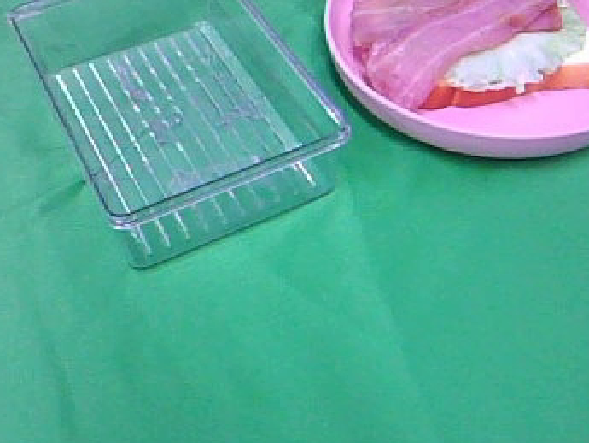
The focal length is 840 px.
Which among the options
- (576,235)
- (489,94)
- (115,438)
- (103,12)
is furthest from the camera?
(103,12)

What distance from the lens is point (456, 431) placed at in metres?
0.38

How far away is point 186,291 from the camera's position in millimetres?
430

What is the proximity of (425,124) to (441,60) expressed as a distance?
2.08 inches

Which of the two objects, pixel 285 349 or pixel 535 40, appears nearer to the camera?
pixel 285 349

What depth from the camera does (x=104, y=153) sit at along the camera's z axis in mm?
491

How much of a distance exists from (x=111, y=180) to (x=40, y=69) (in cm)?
8.0

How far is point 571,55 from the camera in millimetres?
505

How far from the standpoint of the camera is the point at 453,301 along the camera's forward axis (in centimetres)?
42.5

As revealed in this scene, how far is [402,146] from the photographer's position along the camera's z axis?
492mm

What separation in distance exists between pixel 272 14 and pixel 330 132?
6.31 inches

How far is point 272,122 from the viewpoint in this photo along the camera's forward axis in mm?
504

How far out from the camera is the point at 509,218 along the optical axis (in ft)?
1.50

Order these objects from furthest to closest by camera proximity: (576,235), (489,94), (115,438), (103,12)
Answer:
(103,12) > (489,94) > (576,235) > (115,438)

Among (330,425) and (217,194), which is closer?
(330,425)

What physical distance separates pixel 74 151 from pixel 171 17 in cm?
15.2

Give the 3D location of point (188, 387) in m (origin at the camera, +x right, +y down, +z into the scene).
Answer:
(-0.050, 0.078, 0.397)

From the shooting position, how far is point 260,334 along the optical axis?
0.41 meters

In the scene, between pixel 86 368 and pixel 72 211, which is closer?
pixel 86 368

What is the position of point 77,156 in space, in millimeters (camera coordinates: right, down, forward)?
(-114, -34, 440)

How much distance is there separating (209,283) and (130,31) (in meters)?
0.20

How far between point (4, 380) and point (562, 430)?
25.8 cm

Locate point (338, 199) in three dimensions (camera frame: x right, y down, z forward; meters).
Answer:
(0.025, -0.012, 0.467)
